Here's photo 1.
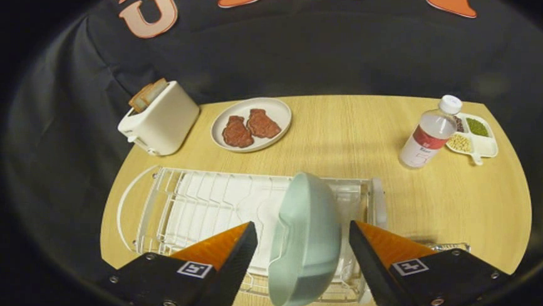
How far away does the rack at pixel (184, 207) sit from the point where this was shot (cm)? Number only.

38.1

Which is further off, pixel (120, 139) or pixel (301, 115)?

pixel (120, 139)

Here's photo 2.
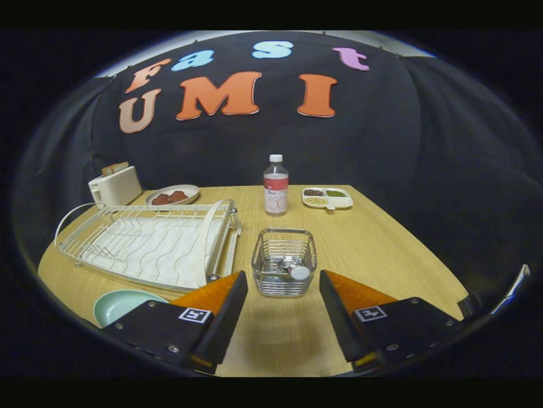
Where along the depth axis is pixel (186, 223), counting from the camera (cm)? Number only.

38.4

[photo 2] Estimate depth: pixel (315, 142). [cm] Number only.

63.7

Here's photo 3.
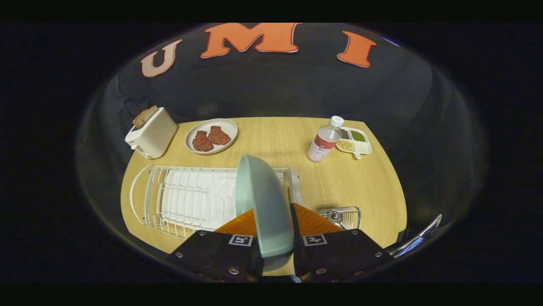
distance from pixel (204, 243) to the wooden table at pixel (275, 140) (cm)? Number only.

39.3

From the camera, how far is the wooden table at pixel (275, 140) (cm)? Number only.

42.0

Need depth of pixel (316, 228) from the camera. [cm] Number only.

9.2

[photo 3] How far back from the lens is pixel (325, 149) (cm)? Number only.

31.4

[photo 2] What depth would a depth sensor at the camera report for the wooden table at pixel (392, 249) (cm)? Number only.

31.5

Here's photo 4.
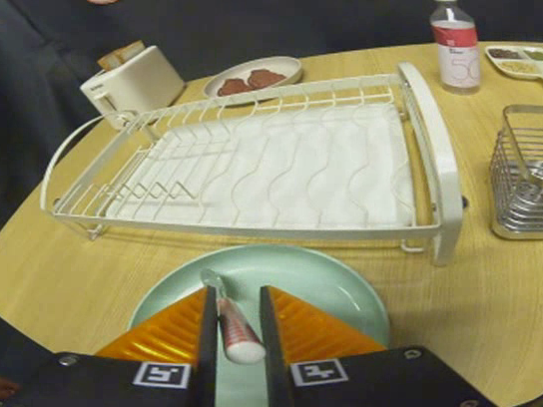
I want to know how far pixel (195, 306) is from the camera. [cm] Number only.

11.9

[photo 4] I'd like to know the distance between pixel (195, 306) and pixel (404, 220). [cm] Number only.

23.4

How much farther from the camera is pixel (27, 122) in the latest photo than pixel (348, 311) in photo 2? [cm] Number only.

70.7

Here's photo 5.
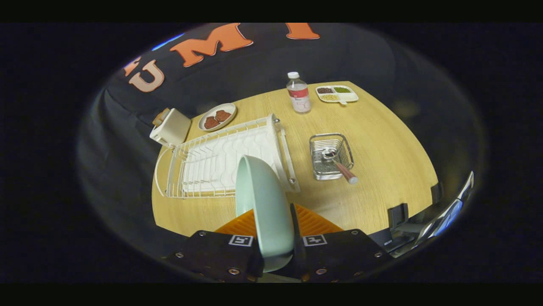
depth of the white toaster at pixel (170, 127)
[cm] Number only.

45.6

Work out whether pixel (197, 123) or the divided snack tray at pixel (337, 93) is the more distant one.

pixel (197, 123)

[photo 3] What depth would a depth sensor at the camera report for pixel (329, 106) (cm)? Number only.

43.3

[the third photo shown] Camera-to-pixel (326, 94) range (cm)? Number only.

38.9

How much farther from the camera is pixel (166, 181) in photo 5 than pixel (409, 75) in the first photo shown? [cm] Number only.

12.3

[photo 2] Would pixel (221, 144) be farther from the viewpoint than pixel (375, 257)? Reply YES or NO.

YES

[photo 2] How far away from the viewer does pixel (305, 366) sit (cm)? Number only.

12.4

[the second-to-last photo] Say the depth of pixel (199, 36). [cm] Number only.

66.3

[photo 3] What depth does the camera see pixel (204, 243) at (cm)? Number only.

7.5

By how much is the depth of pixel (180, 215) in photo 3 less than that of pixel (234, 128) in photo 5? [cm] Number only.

11.5

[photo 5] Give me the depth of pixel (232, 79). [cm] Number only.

47.0

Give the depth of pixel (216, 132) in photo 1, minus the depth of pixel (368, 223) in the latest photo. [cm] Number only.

24.5

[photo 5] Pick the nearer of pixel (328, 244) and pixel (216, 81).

pixel (328, 244)

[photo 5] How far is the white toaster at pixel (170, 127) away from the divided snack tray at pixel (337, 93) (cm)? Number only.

70.9

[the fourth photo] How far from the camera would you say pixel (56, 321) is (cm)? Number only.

29.5

